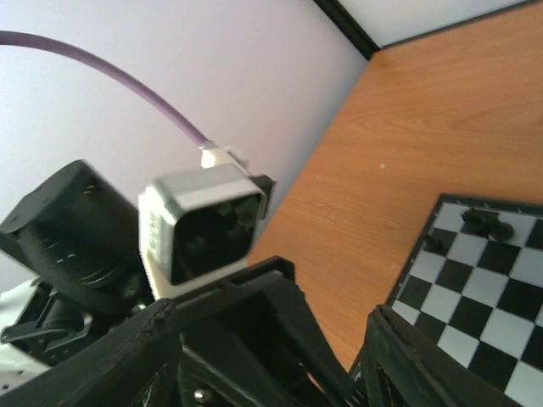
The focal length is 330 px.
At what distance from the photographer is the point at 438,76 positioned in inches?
21.42

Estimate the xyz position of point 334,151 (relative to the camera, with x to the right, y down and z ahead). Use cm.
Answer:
(12.8, -10.2, 67.1)

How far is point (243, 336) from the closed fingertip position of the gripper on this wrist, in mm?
75

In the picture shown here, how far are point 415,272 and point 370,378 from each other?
0.318m

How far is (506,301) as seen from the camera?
293mm

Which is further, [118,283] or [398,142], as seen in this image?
[398,142]

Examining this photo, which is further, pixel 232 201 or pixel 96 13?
pixel 96 13

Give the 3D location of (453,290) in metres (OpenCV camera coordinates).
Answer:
(0.184, 0.090, 0.333)

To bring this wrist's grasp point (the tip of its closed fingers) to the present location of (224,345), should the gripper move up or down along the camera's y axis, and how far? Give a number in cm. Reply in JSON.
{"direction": "down", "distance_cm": 2.6}

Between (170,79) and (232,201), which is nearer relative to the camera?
(232,201)

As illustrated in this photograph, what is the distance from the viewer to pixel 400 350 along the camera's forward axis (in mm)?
71

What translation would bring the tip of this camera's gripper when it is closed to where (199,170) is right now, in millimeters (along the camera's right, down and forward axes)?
(-31, -46, 40)

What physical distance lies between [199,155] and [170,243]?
582mm

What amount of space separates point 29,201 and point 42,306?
0.091 m

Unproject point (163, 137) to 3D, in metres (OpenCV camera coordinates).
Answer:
(-0.212, -0.126, 0.651)

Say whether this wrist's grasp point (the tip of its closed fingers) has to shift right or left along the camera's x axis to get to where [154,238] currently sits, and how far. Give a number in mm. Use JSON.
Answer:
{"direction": "left", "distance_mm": 46}

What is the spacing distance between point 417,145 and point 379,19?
0.374 meters

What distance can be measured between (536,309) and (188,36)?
0.669 m

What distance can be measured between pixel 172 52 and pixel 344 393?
658 mm

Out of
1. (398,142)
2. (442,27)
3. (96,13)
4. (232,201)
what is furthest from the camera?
(442,27)

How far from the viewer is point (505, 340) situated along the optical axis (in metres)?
0.278

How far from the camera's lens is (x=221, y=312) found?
150 mm

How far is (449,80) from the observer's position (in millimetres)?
518

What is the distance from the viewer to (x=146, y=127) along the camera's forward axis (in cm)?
63.5

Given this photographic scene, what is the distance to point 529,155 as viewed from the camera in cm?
36.0

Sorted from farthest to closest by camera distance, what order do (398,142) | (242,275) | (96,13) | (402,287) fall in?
(96,13), (398,142), (402,287), (242,275)

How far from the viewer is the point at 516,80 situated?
0.424 meters
